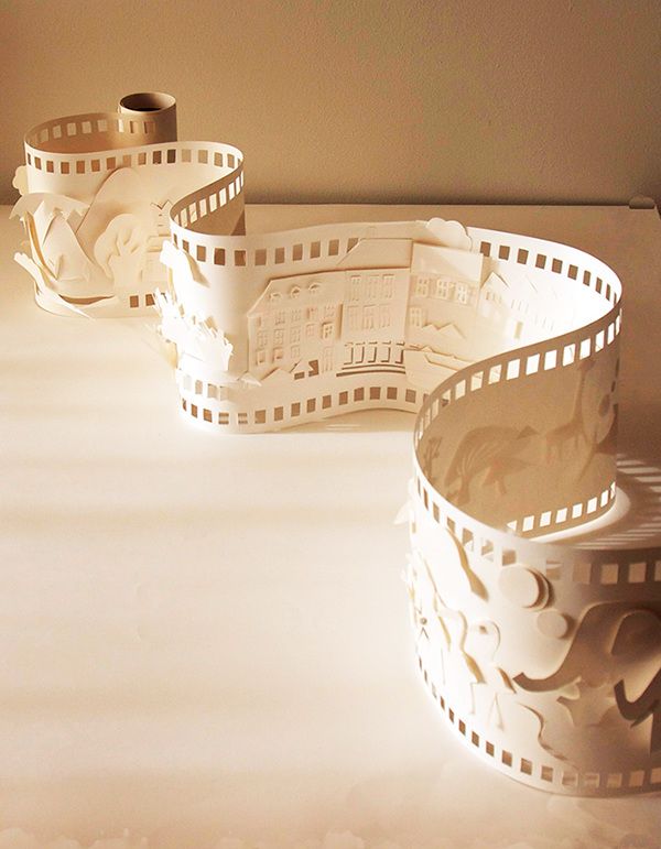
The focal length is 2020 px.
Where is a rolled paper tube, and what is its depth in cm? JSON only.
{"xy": [153, 112], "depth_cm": 262.5}
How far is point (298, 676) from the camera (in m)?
1.934
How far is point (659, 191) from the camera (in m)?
2.926
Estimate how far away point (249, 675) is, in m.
1.935
